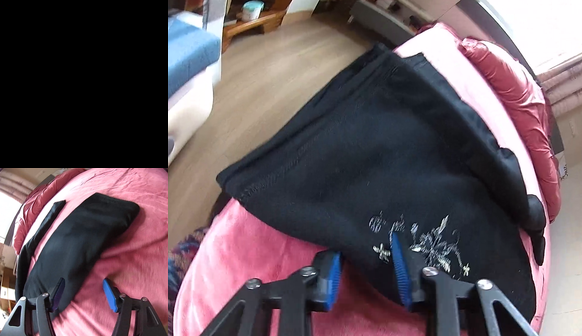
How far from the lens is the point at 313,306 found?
5.7 cm

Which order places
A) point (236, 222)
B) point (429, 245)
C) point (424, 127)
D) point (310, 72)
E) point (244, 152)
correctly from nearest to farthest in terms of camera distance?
point (236, 222) < point (429, 245) < point (424, 127) < point (244, 152) < point (310, 72)

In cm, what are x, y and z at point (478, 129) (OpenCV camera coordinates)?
(14.0, -5.4, 22.1)

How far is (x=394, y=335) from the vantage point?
10.2 centimetres

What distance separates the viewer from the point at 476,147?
211 millimetres

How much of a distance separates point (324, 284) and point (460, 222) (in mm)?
153

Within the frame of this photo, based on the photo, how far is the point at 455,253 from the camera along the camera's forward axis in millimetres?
155

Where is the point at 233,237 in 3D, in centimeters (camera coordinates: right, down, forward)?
(-9.0, 4.2, 8.5)

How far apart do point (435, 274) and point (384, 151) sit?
0.105 metres

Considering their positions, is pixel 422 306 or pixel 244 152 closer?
pixel 422 306

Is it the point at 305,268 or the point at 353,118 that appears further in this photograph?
the point at 353,118

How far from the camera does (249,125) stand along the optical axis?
0.508 metres

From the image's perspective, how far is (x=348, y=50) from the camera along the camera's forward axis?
0.964m

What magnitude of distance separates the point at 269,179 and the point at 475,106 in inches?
16.97

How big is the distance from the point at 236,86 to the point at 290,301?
2.556ft

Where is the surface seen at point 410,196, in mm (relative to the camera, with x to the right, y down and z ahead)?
(30, 23, 150)

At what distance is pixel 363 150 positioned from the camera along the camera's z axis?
5.61 inches

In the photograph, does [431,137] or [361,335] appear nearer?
[361,335]

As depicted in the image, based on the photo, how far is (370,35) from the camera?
47.39 inches

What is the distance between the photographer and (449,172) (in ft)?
0.615

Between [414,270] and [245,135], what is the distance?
0.625 m

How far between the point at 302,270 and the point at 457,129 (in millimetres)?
212

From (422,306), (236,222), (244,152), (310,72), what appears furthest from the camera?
(310,72)
